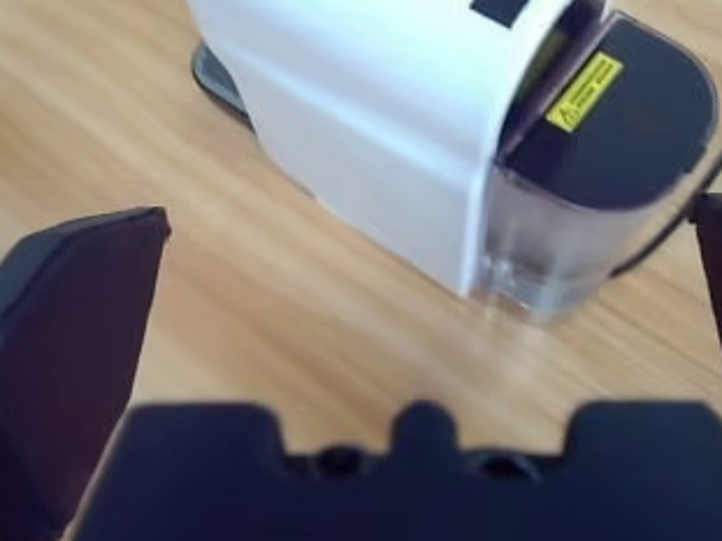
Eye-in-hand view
**Question:** Let me know the depth of point (644, 330). [m]
**Answer:** Close to 0.419 m.

**Question:** Okay, point (504, 52) versus point (704, 328): which one's closer to the camera?
**Answer:** It's point (504, 52).

**Question:** Please tell me the depth of point (275, 186) as seen from the camera. [m]
**Answer:** 0.484 m.

**Question:** If you measured from the camera, how much farther would point (45, 133) be than point (363, 344), in m?
**Answer:** by 0.084 m

**Question:** How far is point (502, 131) from me, looking through this camera, in m?
**Answer:** It's about 0.290 m away.

**Question:** how far away is point (363, 344) from point (45, 133)
[m]
**Answer:** About 0.283 m apart.

